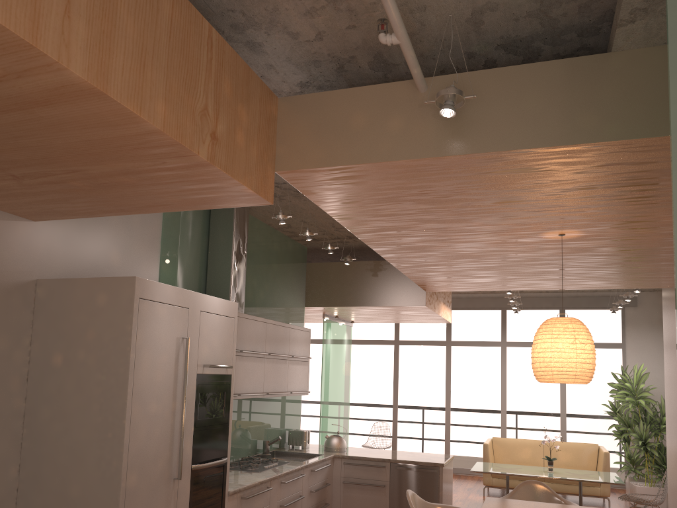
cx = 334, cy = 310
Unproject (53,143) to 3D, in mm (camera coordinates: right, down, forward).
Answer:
(-1091, -648, 2267)

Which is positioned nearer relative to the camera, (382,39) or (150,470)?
(382,39)

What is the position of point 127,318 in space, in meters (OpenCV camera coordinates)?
(-1.16, 0.04, 3.27)

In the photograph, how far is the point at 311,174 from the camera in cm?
302

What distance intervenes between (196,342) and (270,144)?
150 cm

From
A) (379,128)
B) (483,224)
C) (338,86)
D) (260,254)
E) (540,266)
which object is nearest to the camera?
(379,128)

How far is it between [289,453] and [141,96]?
5048 mm

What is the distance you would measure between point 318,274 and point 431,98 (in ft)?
15.7

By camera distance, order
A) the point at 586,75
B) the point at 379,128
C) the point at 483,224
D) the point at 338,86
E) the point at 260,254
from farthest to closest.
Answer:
the point at 260,254, the point at 483,224, the point at 338,86, the point at 379,128, the point at 586,75

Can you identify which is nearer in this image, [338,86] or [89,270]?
[338,86]

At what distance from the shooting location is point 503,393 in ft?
35.3

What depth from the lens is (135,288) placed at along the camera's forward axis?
10.8 ft

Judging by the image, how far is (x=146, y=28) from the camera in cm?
202

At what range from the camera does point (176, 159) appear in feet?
7.85

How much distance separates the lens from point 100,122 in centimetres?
205

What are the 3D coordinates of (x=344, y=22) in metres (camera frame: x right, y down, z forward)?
(0.05, -1.34, 2.72)

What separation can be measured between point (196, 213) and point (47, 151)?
110 inches

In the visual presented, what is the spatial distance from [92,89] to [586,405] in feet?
33.5

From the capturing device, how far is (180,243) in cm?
490

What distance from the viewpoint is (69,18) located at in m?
1.69

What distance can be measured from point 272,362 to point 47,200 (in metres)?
2.99

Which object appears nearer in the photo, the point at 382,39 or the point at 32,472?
the point at 382,39

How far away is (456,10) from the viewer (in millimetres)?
2605
